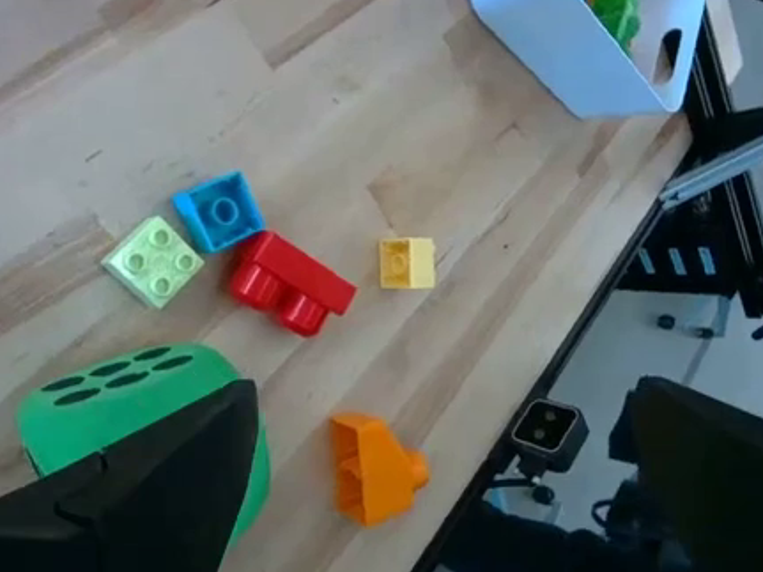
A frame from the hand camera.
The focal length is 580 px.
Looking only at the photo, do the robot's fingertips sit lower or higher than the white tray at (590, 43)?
In the photo, the robot's fingertips appear lower than the white tray at (590, 43).
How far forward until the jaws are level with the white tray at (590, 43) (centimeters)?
It's 34.9cm.
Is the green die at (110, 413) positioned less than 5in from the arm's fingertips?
no
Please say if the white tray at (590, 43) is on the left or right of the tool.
Right, that's it.
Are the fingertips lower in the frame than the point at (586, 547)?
No.
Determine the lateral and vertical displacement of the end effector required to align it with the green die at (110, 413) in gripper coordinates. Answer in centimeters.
Shift 11.7cm left and 5.6cm down.
